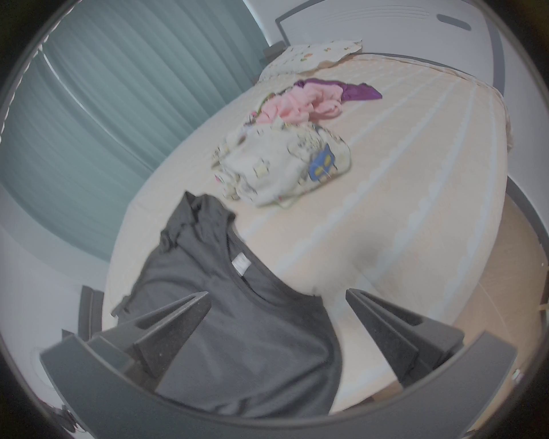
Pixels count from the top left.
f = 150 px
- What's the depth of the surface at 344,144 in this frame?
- I'd say 17.7 centimetres.
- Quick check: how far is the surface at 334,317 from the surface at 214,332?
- Roughly 15.2 centimetres in a straight line.
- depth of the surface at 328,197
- I'd say 19.4 centimetres.
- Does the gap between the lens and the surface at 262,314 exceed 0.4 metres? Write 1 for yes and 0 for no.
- 0
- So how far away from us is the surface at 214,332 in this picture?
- Roughly 15.9 centimetres.
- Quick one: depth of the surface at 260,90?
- 71.6 centimetres.
